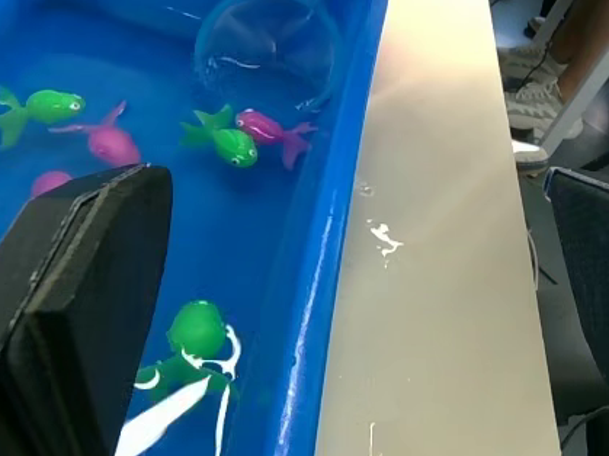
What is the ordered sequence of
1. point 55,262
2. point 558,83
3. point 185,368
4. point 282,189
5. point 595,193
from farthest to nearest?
1. point 558,83
2. point 282,189
3. point 185,368
4. point 595,193
5. point 55,262

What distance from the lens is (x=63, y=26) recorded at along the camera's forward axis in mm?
294

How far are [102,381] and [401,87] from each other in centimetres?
34.3

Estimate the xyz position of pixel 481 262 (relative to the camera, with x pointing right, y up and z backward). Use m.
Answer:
(0.085, -0.016, -0.272)

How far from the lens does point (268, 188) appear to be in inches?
9.83

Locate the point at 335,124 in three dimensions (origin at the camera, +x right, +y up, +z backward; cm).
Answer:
(1.1, 3.6, -20.0)

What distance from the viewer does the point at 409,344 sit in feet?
0.74

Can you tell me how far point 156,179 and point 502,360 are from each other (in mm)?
186

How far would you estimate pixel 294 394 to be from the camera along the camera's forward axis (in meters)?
0.12

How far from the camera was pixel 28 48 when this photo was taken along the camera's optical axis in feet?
0.91

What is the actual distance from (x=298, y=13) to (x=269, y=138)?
6.8 centimetres

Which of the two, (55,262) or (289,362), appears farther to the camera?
(289,362)

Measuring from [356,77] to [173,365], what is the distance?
0.395 ft

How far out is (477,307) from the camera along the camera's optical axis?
0.822 feet

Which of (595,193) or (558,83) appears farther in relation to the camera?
(558,83)

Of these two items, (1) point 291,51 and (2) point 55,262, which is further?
(1) point 291,51

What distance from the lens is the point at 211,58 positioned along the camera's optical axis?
0.944ft

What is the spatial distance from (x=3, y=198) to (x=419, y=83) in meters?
0.27

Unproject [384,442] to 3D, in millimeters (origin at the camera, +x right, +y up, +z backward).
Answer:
(27, -72, -193)

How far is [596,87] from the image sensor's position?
1251 mm

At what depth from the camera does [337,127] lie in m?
0.19

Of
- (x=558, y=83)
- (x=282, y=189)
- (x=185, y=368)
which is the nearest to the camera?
(x=185, y=368)

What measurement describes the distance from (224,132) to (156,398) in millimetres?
122
